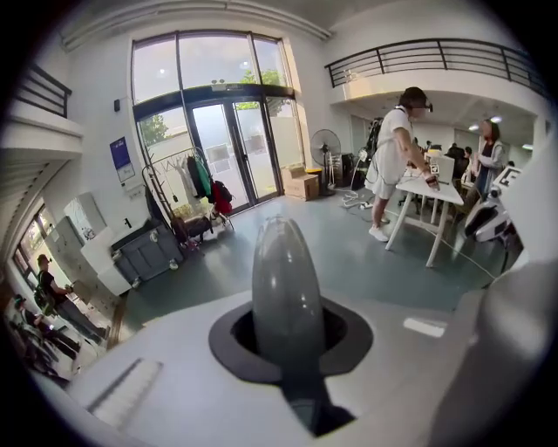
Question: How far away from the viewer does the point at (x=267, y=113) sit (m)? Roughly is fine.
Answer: approx. 2.3 metres

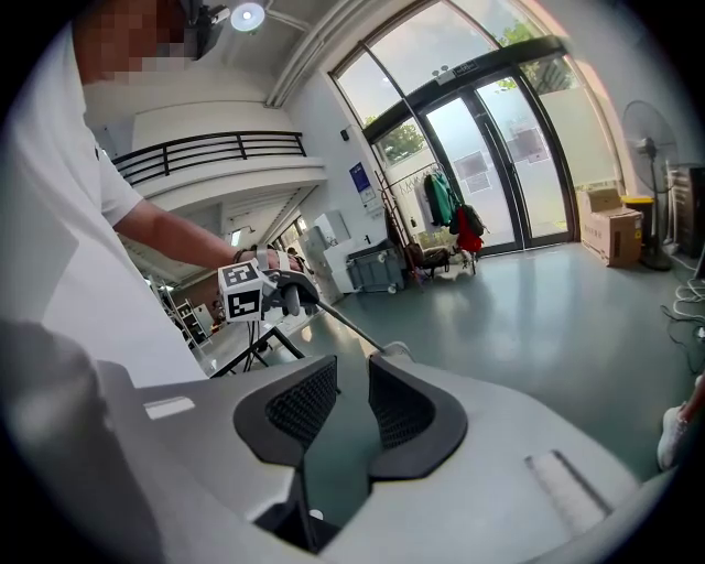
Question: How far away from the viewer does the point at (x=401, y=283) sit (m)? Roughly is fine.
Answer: approx. 2.4 metres

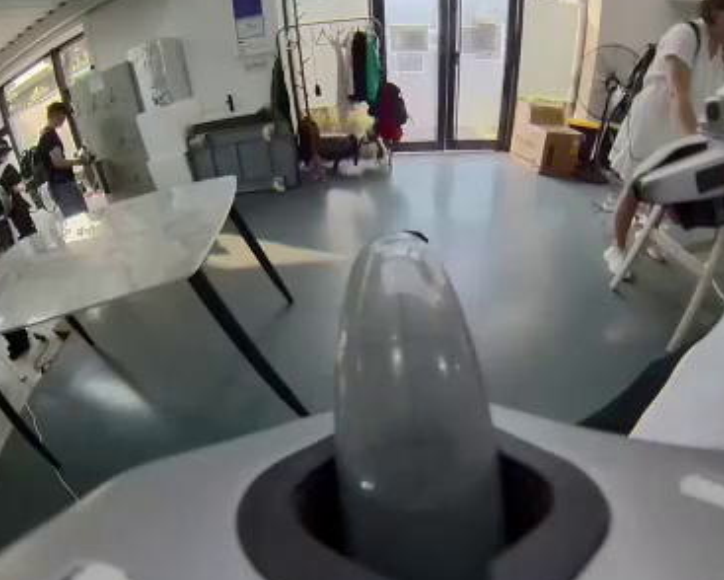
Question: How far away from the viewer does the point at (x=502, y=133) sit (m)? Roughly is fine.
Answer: approx. 2.9 metres

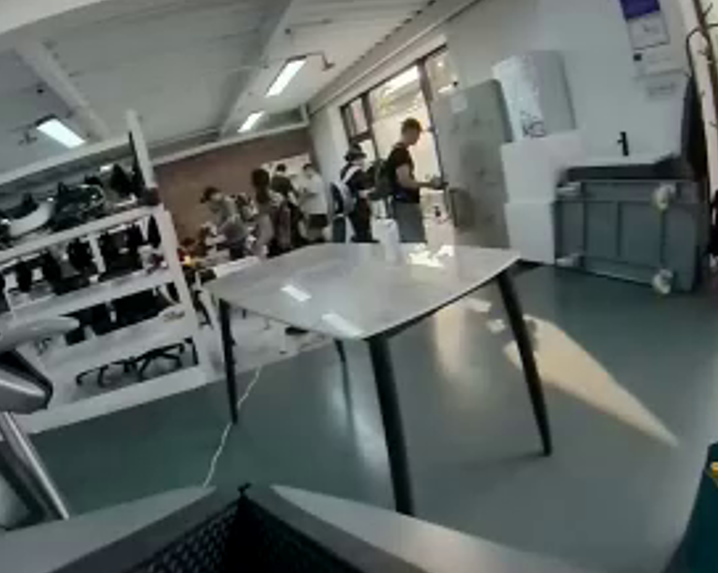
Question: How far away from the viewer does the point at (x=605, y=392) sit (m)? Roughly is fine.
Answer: approx. 1.5 metres

